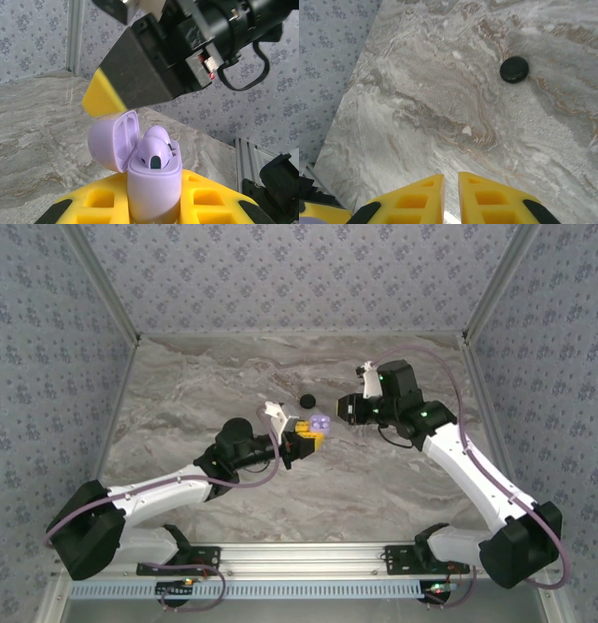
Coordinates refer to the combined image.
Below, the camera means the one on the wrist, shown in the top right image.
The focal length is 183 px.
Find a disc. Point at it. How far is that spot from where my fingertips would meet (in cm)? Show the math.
Where the fingertips would meet: at (451, 181), depth ≈ 9.3 cm
Disc: at (514, 69), depth ≈ 31.2 cm
Ahead = object depth - fingertip depth = 31.2 - 9.3 = 21.9 cm
Right of the fingertips ≈ 11.0 cm
Down from the fingertips ≈ -10.8 cm
Straight-line distance = √(ahead² + right² + down²) = √(21.9² + 11.0² + (-10.8)²) = 26.8 cm
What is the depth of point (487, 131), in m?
0.33
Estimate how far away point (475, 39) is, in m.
0.40
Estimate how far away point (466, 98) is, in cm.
37.1
